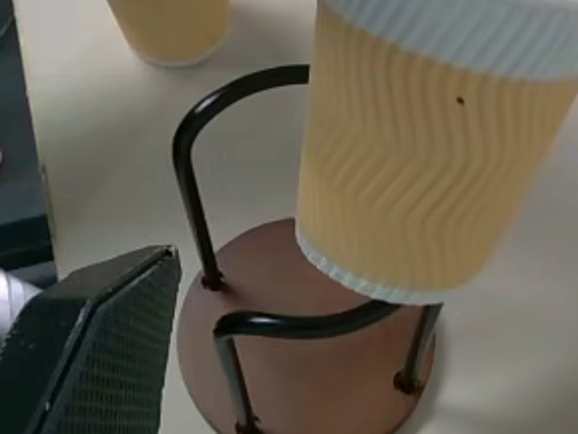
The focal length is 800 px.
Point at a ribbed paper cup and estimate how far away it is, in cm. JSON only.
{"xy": [452, 57], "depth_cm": 16.1}
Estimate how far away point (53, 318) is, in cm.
7.6
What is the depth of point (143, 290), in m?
0.09
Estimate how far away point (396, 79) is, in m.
0.17
